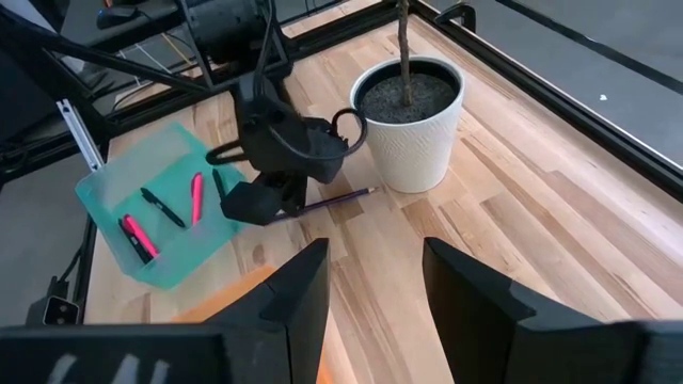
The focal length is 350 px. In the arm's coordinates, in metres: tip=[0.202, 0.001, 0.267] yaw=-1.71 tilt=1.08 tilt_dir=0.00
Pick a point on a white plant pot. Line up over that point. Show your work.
White plant pot: at (411, 122)
Going straight down, the gripper lands: below the image
Error right in the image ≈ 0.022 m
Error up in the image ≈ 0.261 m
Image right, in the arm's axes = (cos(yaw), sin(yaw)) = (cos(-1.71), sin(-1.71)) = (-0.139, -0.990)
Image up, in the arm's axes = (-sin(yaw), cos(yaw)) = (0.990, -0.139)
Move = error right * image right + error up * image up = 0.022 * (-0.139, -0.990) + 0.261 * (0.990, -0.139) = (0.255, -0.058) m
Goal = tip + move = (0.202, 0.001) + (0.255, -0.058) = (0.457, -0.057) m
Length of the move = sqrt(0.255^2 + (-0.058)^2) = 0.262 m
Lined up already (within 0.02 m)? 0.262 >= 0.02, so no
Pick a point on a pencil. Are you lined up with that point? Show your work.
Pencil: at (342, 200)
Going straight down, the gripper lands: below the image
Error right in the image ≈ -0.088 m
Error up in the image ≈ 0.255 m
Image right, in the arm's axes = (cos(yaw), sin(yaw)) = (cos(-1.71), sin(-1.71)) = (-0.139, -0.990)
Image up, in the arm's axes = (-sin(yaw), cos(yaw)) = (0.990, -0.139)
Move = error right * image right + error up * image up = -0.088 * (-0.139, -0.990) + 0.255 * (0.990, -0.139) = (0.265, 0.052) m
Goal = tip + move = (0.202, 0.001) + (0.265, 0.052) = (0.467, 0.053) m
Length of the move = sqrt(0.265^2 + 0.052^2) = 0.270 m
Lined up (within 0.02 m)? 0.270 >= 0.02, so no
